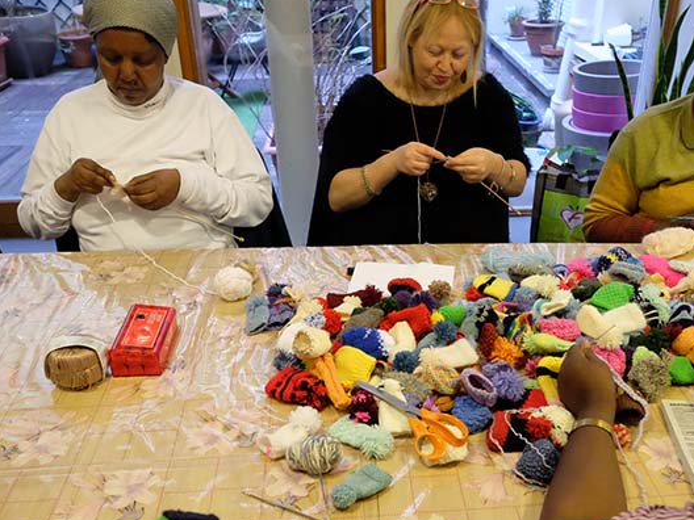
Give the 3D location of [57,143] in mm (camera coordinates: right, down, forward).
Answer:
(-726, -294, 1801)

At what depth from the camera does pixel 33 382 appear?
129cm

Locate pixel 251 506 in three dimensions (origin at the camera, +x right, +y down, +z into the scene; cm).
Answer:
(-14, 36, 100)

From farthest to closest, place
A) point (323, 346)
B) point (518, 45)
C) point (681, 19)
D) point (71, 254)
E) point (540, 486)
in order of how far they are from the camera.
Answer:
point (518, 45) → point (681, 19) → point (71, 254) → point (323, 346) → point (540, 486)

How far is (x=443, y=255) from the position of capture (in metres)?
1.65

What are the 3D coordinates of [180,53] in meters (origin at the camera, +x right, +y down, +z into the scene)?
(-0.63, -0.80, 2.70)

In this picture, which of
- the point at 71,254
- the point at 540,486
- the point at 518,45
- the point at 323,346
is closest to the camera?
the point at 540,486

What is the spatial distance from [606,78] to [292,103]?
4.55 feet

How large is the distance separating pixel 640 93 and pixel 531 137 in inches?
24.7

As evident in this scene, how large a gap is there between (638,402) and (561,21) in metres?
2.55

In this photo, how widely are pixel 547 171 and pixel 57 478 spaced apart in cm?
194

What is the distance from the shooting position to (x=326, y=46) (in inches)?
112

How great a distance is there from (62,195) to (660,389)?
141cm

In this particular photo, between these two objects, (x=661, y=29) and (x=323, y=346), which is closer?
(x=323, y=346)

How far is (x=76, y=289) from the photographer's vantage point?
1.58m

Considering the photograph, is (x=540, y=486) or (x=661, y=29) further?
(x=661, y=29)

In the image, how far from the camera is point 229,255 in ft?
5.56

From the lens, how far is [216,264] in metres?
1.66

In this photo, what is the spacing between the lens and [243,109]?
3.04 meters

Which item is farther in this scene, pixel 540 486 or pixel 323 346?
pixel 323 346

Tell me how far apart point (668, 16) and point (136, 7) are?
2.20 meters

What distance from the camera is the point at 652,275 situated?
1.48 metres

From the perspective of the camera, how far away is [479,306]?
1.36m
